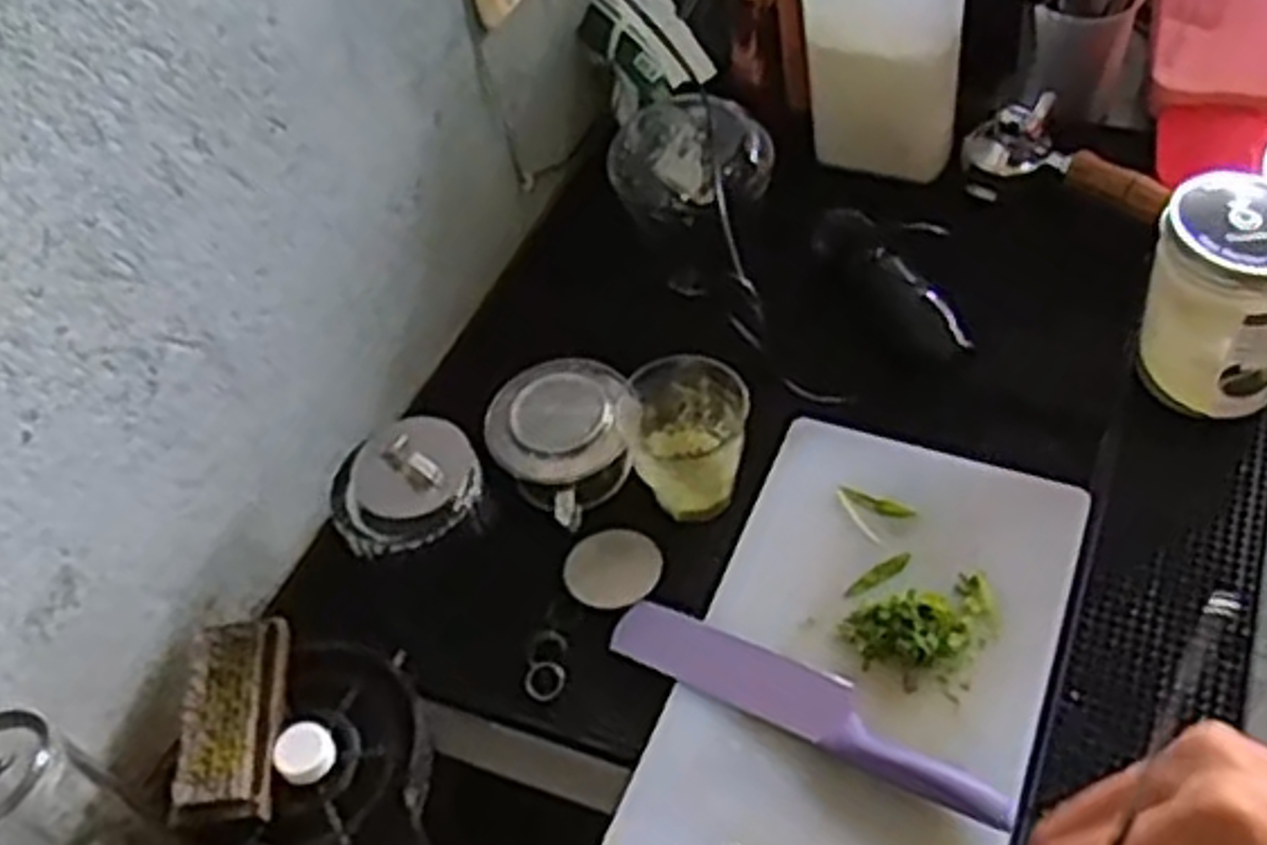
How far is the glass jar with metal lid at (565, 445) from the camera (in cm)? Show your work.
Endpoints: (571, 358), (571, 532)
Actual size ~ 10.8 cm
Size in the image = 532 - 358 = 174 px
Focal length ~ 1250 px
Depth = focal length * actual size / size in the image = 1250 * 10.8 / 174 = 77.6 cm
